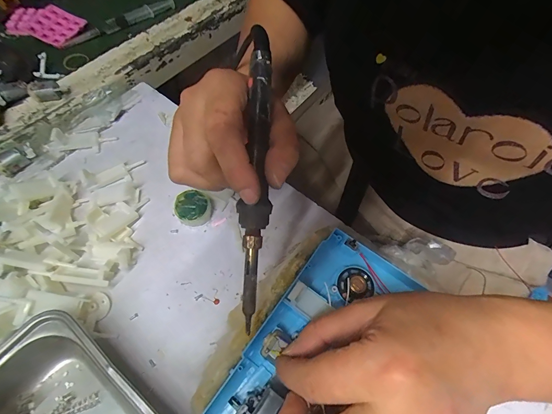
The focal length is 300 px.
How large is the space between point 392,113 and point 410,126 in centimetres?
1.7

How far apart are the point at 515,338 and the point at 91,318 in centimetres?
29.0

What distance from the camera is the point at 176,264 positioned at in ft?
0.90

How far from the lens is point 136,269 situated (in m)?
0.27

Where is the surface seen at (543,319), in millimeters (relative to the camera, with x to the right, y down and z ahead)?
(148, 63, 167)

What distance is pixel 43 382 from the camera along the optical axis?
222 mm

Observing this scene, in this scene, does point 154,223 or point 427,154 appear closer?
point 427,154

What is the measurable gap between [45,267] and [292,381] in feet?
0.72

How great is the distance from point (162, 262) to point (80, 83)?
244mm

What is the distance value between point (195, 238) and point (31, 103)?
9.62 inches

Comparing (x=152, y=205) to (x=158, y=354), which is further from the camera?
(x=152, y=205)

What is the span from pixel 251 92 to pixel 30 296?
0.709 feet

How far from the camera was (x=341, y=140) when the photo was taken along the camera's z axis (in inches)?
14.92

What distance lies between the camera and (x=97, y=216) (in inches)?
11.13

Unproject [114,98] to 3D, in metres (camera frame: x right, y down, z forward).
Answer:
(-0.189, -0.127, 0.354)

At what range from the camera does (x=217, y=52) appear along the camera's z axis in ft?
1.53

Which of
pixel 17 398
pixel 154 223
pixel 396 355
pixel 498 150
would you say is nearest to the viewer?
pixel 396 355

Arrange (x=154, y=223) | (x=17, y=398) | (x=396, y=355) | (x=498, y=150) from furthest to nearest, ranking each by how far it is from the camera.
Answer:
(x=154, y=223) → (x=17, y=398) → (x=498, y=150) → (x=396, y=355)

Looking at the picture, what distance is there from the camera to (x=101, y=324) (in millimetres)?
246

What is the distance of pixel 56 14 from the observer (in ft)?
1.34

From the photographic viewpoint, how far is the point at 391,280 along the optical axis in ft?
0.78

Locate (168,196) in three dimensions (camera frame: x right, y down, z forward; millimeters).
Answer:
(-109, -11, 304)

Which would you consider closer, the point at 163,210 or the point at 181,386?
the point at 181,386
